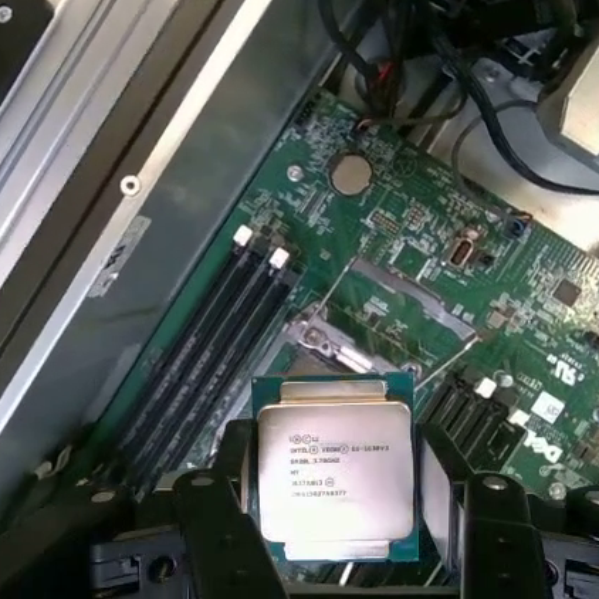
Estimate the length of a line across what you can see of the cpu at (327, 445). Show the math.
Physical size ≈ 4.6 cm
Opposite edges: (326, 377), (331, 561)
Size in pixels = √((331 - 326)² + (561 - 377)²) = 184 px
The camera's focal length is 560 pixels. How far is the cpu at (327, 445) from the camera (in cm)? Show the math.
Distance from the camera = focal length · physical size / size in pixels = 560 · 4.6 / 184 = 14.0 cm
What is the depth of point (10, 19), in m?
0.31
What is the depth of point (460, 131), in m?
0.29
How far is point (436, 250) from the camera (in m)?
0.28
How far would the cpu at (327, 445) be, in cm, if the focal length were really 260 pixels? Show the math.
Distance from the camera = focal length · physical size / size in pixels = 260 · 4.6 / 184 = 6.5 cm
